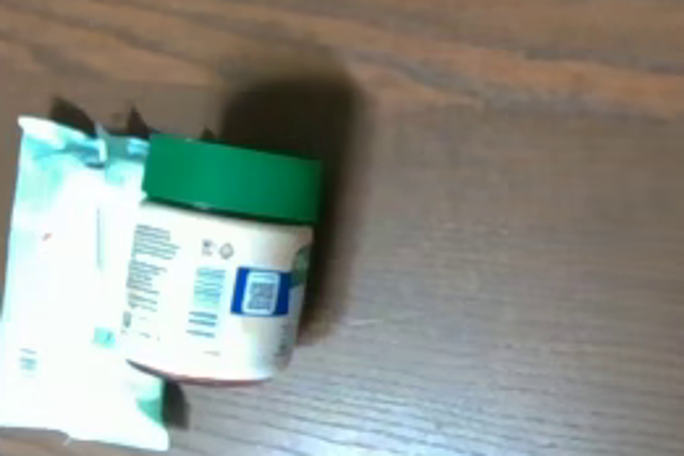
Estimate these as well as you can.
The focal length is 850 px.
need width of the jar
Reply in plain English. Around 6.2 cm across.
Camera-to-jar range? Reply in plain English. Depth: 29.6 cm.
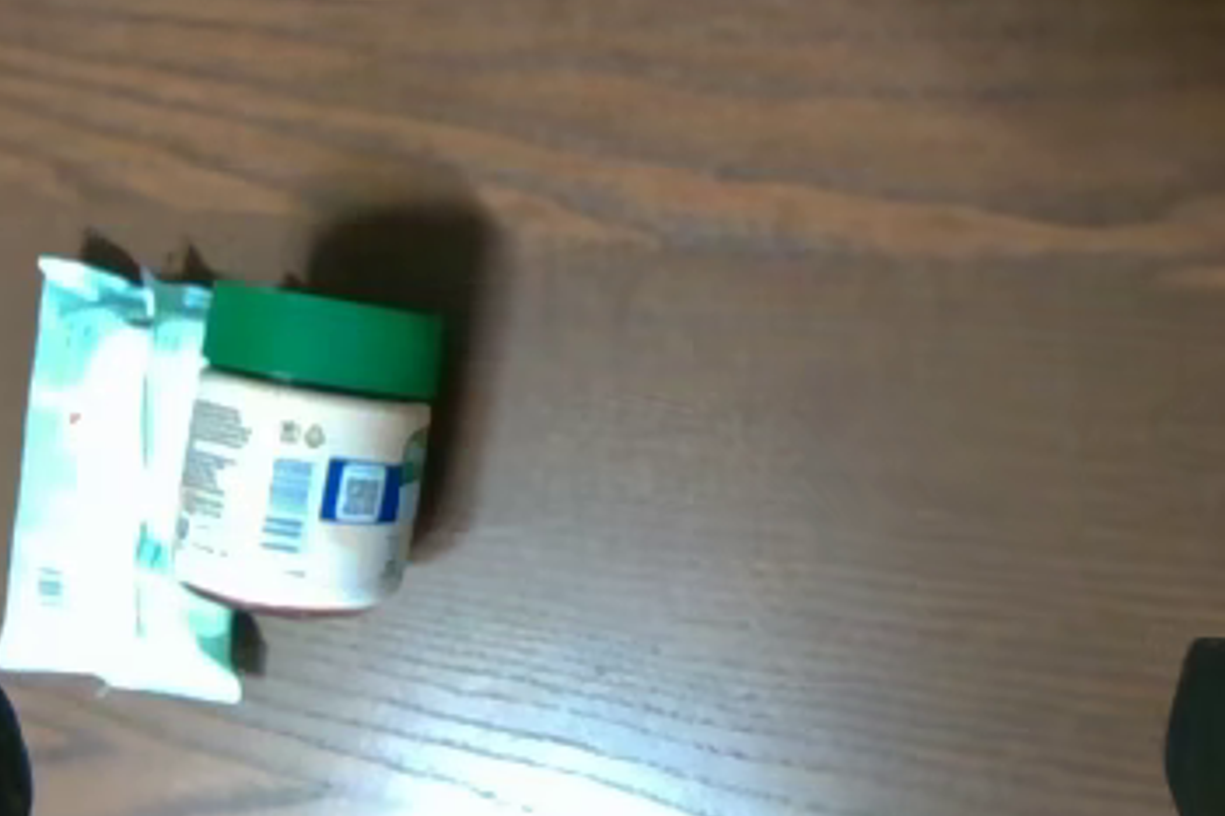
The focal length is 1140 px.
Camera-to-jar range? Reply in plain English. Depth: 29.2 cm.
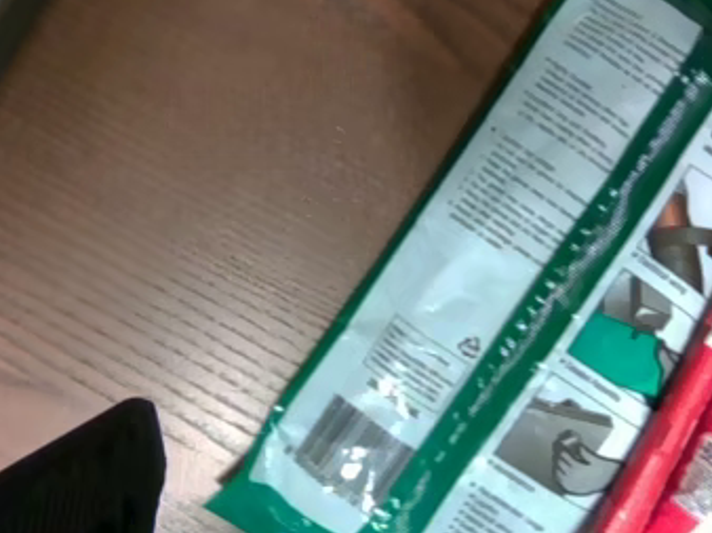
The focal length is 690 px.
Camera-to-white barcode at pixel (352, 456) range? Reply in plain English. Depth: 25.7 cm.
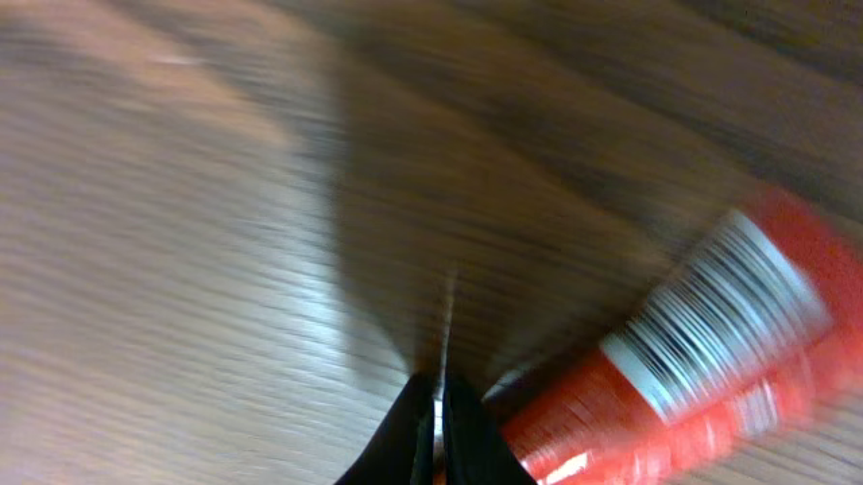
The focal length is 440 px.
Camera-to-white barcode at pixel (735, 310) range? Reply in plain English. Depth: 8.0 cm.
